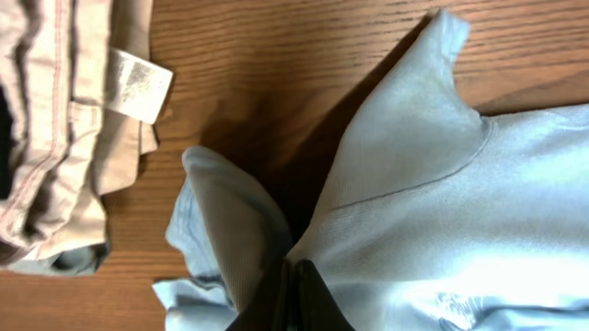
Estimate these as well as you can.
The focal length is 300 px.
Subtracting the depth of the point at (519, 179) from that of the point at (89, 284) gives 10.8 cm.
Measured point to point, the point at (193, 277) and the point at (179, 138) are 11.8 cm apart.
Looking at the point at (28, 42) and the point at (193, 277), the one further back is the point at (193, 277).
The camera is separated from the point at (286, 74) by 19.1 cm.
